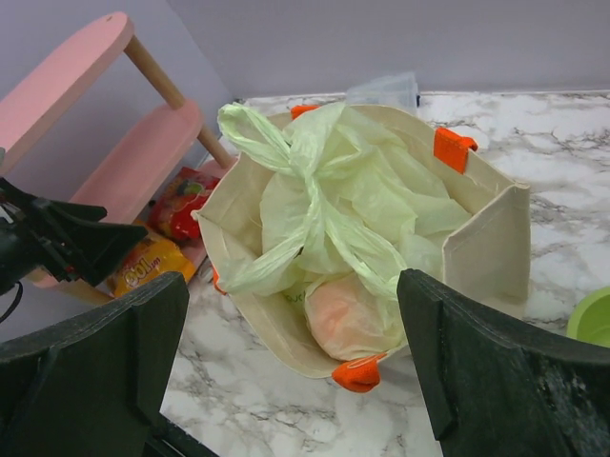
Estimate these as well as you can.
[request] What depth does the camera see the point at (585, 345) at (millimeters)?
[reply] 75 millimeters
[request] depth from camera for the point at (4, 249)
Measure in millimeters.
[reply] 334 millimeters
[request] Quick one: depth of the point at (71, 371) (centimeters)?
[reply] 7.6 centimeters
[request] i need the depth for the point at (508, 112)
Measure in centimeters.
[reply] 62.6 centimeters
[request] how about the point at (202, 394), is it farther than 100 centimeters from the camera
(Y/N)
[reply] N
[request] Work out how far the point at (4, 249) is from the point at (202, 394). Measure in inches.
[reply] 13.8 inches
